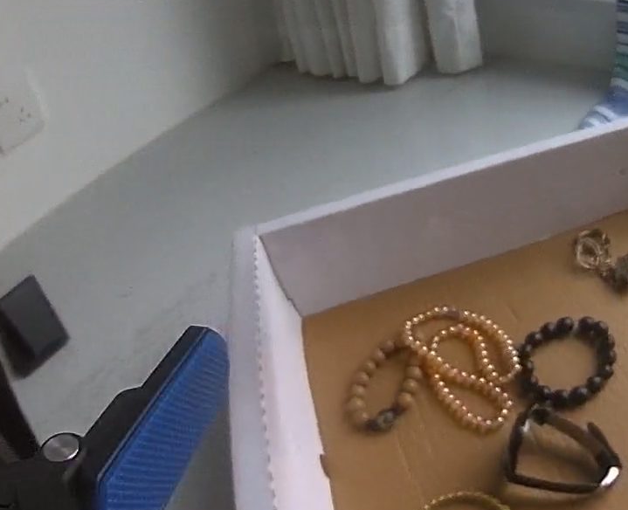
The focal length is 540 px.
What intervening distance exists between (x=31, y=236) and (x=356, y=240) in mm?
538

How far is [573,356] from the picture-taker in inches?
13.12

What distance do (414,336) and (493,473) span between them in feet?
0.400

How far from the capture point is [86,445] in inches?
3.24

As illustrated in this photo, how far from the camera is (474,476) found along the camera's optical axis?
29.8 centimetres

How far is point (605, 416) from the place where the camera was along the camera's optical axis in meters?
0.292

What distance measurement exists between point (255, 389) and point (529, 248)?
0.870 feet

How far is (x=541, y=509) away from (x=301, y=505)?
0.134 metres

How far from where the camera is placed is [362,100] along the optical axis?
73.0 centimetres

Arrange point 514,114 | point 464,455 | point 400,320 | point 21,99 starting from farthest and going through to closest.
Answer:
point 21,99, point 514,114, point 400,320, point 464,455

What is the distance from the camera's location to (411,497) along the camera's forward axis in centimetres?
30.1

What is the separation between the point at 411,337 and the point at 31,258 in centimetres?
53.4

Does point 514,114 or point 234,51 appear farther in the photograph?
point 234,51

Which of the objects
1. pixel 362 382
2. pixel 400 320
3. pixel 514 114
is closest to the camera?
pixel 362 382

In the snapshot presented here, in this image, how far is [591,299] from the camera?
0.363 meters

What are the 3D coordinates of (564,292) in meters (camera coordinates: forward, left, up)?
(0.377, -0.187, -0.032)

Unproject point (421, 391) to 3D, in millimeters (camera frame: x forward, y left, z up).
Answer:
(356, -69, -94)

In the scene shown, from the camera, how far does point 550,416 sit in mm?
289

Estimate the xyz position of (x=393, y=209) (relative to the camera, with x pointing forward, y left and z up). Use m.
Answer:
(0.385, -0.057, 0.033)

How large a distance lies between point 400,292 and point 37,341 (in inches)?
14.93

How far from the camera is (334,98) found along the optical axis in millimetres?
764

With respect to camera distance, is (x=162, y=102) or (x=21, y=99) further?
(x=162, y=102)

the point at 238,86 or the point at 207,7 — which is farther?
the point at 238,86
